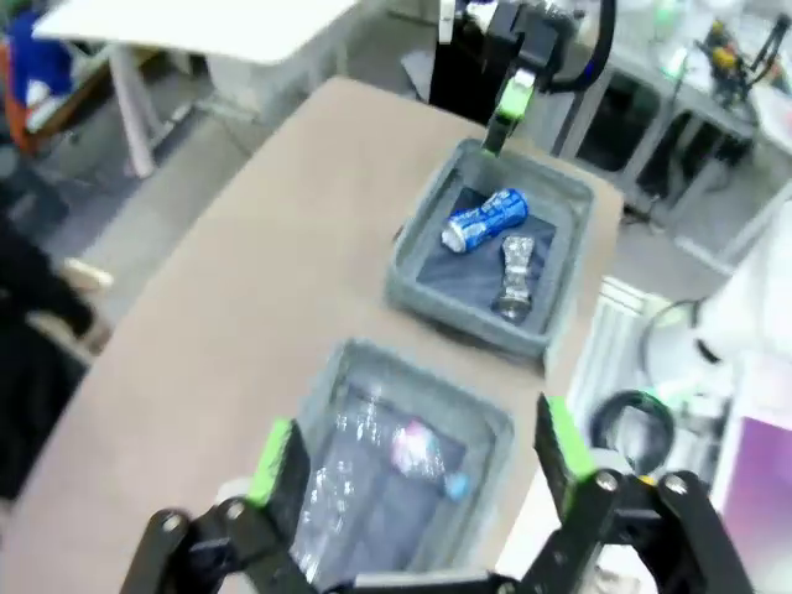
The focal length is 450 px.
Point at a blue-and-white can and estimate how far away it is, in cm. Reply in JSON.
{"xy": [468, 228], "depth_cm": 60.5}
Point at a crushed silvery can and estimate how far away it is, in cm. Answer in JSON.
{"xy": [512, 303], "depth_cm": 59.1}
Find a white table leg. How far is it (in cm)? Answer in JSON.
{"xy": [141, 157], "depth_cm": 171.7}
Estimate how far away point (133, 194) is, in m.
1.722
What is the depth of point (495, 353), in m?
0.586
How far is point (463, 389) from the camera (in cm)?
47.1
